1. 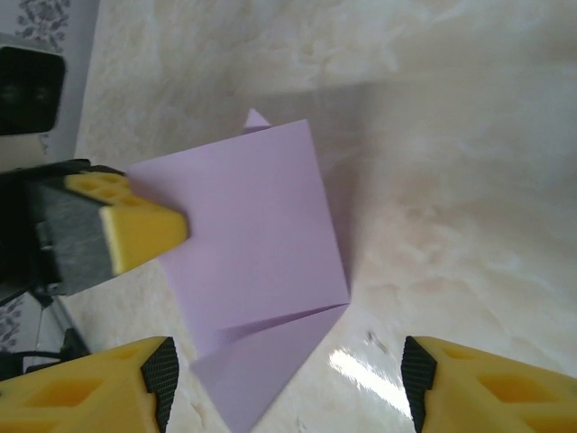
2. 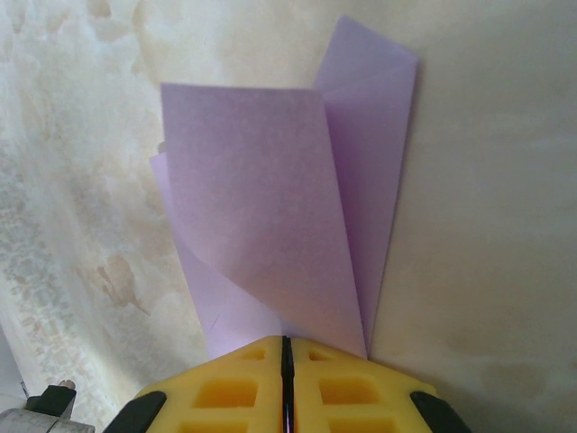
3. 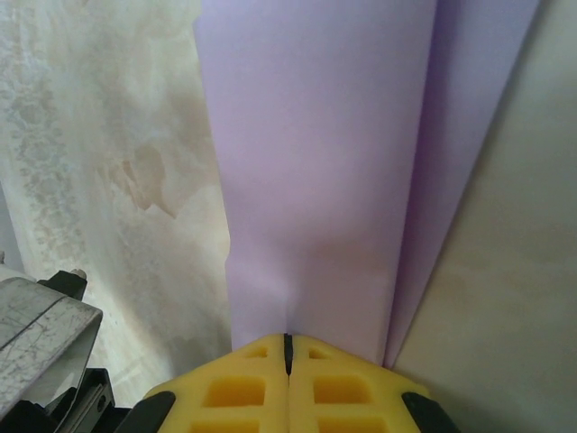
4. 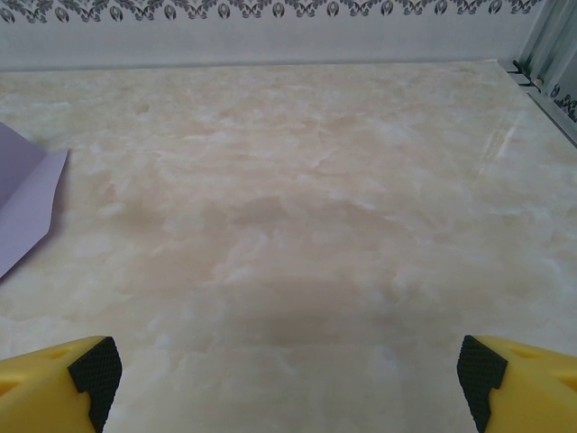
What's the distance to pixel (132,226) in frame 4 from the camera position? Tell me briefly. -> Looks like 23.5 cm.
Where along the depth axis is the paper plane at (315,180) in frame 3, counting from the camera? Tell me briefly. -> Close to 6.9 cm.
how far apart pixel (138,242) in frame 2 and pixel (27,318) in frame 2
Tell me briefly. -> Estimated: 32.3 cm.
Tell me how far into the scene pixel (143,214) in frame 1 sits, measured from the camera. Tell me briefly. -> Somewhere near 17.0 cm.
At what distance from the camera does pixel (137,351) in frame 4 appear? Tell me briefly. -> Somewhere near 18.0 cm.
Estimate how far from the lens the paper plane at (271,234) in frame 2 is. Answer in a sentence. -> I'd estimate 7.8 cm.
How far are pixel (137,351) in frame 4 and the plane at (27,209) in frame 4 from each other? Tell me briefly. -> About 14.7 cm, straight-line.
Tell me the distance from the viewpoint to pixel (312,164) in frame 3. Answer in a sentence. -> That's 6.9 cm.
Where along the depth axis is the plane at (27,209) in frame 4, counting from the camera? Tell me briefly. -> Looks like 24.7 cm.
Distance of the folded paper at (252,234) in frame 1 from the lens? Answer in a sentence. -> It's 18.1 cm away.
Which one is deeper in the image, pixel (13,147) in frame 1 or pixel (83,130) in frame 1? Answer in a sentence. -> The farther one is pixel (83,130) in frame 1.
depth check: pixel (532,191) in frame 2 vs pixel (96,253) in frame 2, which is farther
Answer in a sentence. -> I'd go with pixel (96,253) in frame 2.
